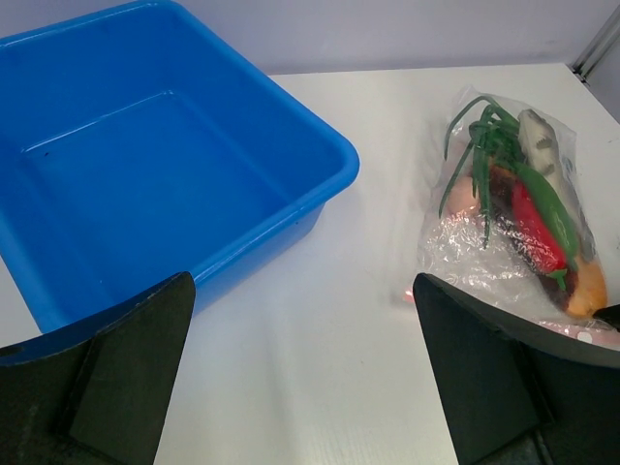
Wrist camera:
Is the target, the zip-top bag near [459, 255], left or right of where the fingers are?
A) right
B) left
A

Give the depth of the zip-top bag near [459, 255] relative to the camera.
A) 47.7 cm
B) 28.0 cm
A

